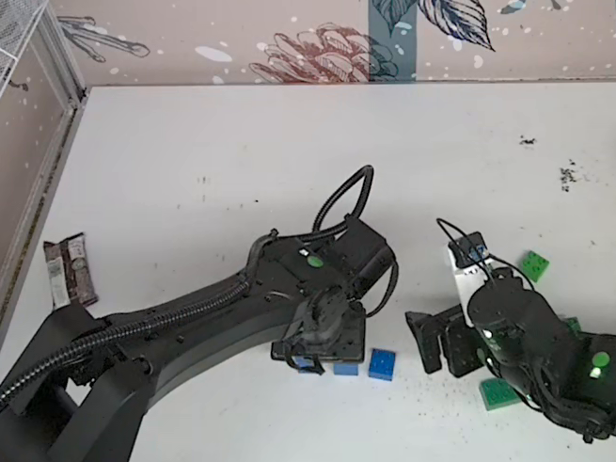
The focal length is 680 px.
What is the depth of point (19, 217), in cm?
111.9
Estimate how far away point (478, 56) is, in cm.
123.4
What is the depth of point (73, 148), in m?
1.16
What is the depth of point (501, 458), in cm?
83.4
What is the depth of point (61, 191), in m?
1.09
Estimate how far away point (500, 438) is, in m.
0.85
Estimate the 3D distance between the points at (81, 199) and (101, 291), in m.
0.18
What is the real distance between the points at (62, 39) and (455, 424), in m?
0.90
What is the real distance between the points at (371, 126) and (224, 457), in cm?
57.0
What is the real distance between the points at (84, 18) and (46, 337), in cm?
82.1
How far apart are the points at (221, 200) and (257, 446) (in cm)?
37.7
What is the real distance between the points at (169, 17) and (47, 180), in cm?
34.9
